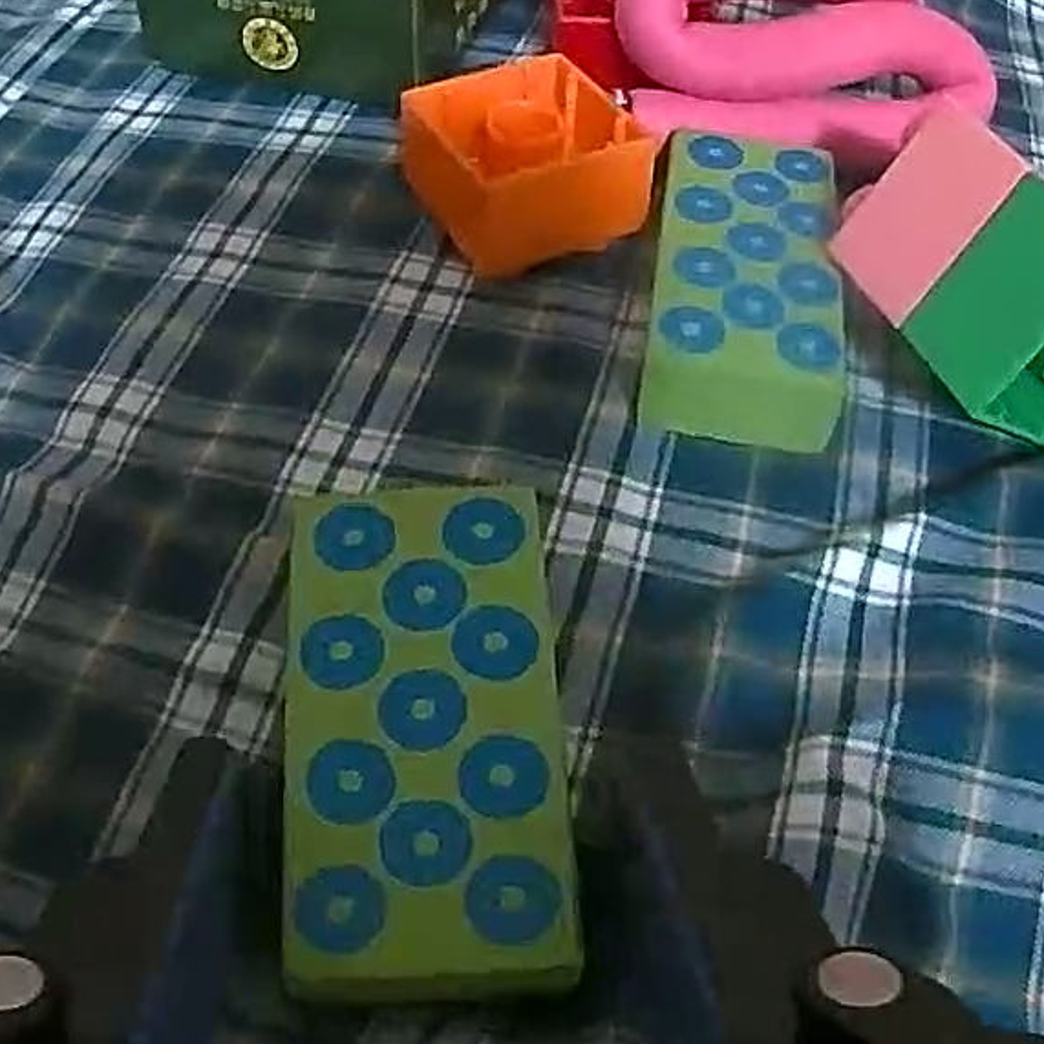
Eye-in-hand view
| object width the green dotted block @ (426, 801) (centimetres) | 3.0 |
| the green studded block @ (1035, 322) observed depth (centimetres) | 13.6 |
| true distance the green studded block @ (1035, 322) to the green dotted block @ (426, 801) (centimetres) | 10.0 |
